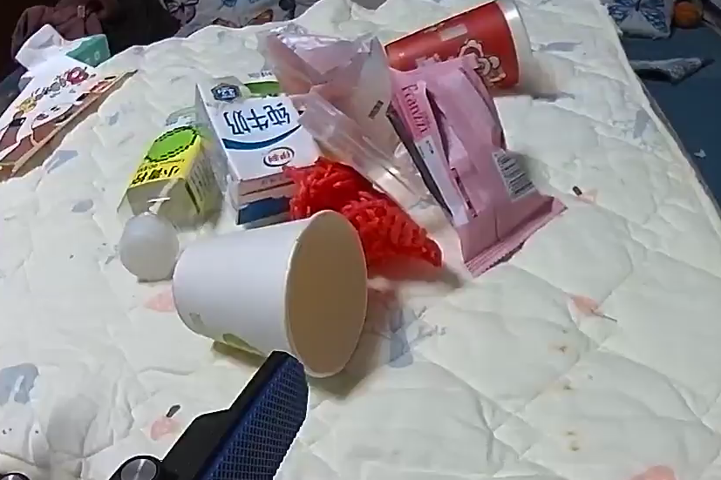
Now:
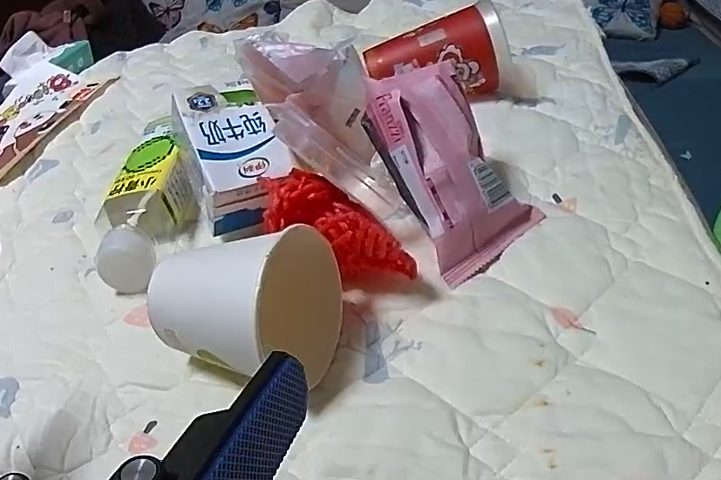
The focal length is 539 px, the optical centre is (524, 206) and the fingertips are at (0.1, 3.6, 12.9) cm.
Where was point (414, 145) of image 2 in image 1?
[439, 135]
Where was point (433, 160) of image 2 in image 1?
[458, 150]
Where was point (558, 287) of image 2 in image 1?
[579, 275]
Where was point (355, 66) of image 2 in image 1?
[378, 59]
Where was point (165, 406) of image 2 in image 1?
[187, 391]
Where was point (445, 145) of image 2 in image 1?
[470, 135]
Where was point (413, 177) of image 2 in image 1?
[438, 167]
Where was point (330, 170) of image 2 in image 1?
[355, 159]
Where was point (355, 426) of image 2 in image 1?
[379, 409]
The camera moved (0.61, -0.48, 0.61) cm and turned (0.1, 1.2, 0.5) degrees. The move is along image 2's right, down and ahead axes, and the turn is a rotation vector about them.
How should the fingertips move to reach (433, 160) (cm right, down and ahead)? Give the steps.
Match in image 1: (458, 150)
Lens distortion: small
With the camera's turn undone = (458, 150) rotated by (-0.1, -1.2, -0.5) degrees = (446, 151)
Parallax in x = 446 - 433 = 13 px
Pixels from centre = 446 - 524 = -78 px
Depth = (focal length · move right - pixels from centre · move ahead) / parallax = (539 · 0.61 - (-78) · 0.61) / 13 = (328.79 - (-47.58)) / 13 = 376.37 / 13 = 29.0 cm
Right of the camera = (x - centre x) · depth / focal length = (433 - 524) · 29.0 / 539 = -4.9 cm
Down from the camera = (y - centre y) · depth / focal length = (160 - 206) · 29.0 / 539 = -2.5 cm
Offset = (right, down, depth) - fingertips = (-4.9, -2.5, 29.0) - (0.1, 3.6, 12.9) = (-5.0, -6.1, 16.1) cm
Would the fingertips close on that exact spot? no
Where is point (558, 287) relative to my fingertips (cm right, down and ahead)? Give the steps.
Match in image 1: (579, 275)
Lens distortion: too large to triangulate
Depth ≈ 28.9 cm
Right of the camera = (x - centre x) · depth / focal length = (558 - 524) · 28.9 / 539 = 1.8 cm
Down from the camera = (y - centre y) · depth / focal length = (287 - 206) · 28.9 / 539 = 4.3 cm
Offset = (right, down, depth) - fingertips = (1.8, 4.3, 28.9) - (0.1, 3.6, 12.9) = (1.7, 0.7, 16.0) cm
Would the fingertips close on that exact spot? no
